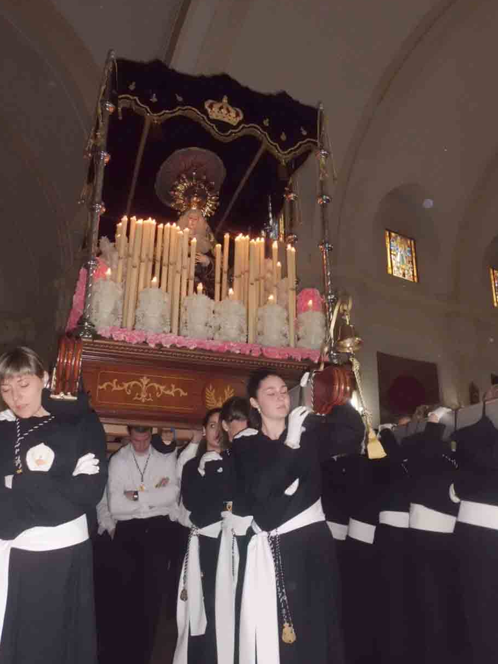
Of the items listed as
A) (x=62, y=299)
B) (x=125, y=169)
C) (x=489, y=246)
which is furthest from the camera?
(x=489, y=246)

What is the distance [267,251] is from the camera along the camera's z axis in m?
6.31

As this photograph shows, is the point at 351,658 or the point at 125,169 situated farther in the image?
the point at 125,169

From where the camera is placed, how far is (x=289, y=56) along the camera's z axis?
866 cm

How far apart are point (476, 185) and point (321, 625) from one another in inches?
462

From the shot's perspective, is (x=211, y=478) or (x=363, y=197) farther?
(x=363, y=197)

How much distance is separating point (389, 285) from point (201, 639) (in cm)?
945

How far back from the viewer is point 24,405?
2682mm

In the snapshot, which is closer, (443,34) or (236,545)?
(236,545)

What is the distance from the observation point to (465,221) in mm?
12399

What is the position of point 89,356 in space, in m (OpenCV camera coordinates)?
(-0.97, 0.15, 3.21)

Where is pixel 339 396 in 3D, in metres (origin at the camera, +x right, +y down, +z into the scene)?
(0.49, 0.35, 2.87)

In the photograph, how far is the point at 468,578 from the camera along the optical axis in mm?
2857

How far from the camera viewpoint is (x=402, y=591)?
11.5ft

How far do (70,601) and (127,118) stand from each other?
4829 mm

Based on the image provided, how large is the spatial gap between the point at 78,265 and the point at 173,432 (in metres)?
6.37

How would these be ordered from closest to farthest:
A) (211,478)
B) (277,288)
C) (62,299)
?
(211,478) → (277,288) → (62,299)

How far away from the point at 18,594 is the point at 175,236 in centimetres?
253

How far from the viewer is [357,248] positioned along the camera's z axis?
11355mm

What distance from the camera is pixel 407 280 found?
12.4 metres

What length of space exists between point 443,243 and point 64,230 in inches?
334

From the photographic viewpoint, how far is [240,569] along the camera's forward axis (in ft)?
9.88

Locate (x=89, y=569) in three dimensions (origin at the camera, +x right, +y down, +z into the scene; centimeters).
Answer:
(-77, 115, 254)
